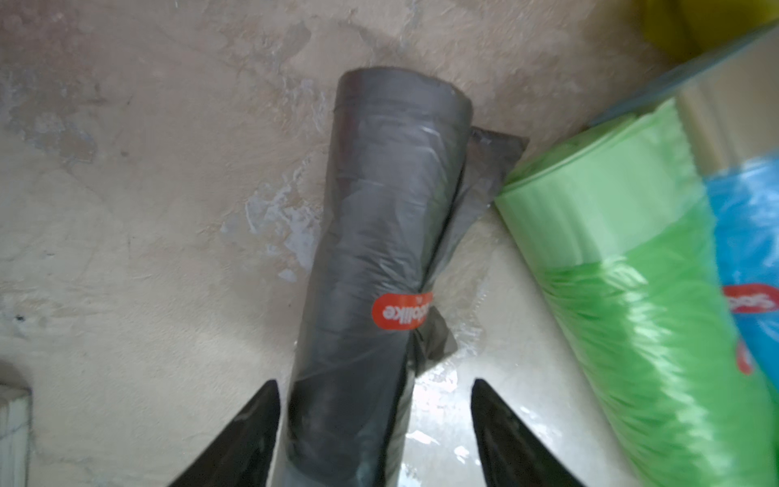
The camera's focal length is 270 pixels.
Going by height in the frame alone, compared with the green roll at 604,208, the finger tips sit lower.
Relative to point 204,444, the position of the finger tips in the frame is higher.
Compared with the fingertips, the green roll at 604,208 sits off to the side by 5.9 centimeters right.
